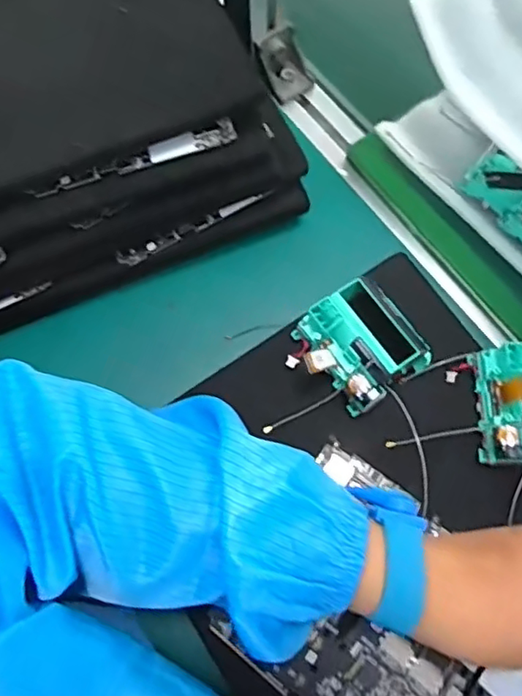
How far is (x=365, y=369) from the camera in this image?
1.180ft

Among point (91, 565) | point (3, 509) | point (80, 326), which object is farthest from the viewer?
point (80, 326)

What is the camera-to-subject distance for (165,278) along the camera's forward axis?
44.2 cm

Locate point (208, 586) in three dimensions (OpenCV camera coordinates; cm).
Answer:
(-2.6, 11.6, 29.2)

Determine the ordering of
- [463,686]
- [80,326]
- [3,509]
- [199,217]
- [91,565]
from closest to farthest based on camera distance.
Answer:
[3,509] → [91,565] → [463,686] → [199,217] → [80,326]

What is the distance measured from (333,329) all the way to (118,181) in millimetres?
161

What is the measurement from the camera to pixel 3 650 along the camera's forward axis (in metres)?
0.228

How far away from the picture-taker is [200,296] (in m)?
0.462

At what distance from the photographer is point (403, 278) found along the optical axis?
0.410 metres

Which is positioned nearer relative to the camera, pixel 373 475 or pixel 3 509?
pixel 3 509

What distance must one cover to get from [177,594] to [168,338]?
0.231 meters

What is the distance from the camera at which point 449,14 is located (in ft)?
1.196

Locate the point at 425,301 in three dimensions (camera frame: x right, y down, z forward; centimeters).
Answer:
(11.3, -3.3, 40.5)

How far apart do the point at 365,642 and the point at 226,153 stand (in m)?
0.300

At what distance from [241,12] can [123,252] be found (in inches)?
8.11

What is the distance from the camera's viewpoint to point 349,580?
11.13 inches

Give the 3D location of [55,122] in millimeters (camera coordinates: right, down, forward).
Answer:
(-124, -137, 343)

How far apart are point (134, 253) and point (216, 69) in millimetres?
131

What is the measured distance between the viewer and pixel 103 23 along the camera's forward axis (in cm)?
36.3

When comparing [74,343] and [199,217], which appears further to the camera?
[74,343]

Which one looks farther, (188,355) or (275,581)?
(188,355)

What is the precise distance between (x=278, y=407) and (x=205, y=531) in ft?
0.362

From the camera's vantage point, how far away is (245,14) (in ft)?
1.411
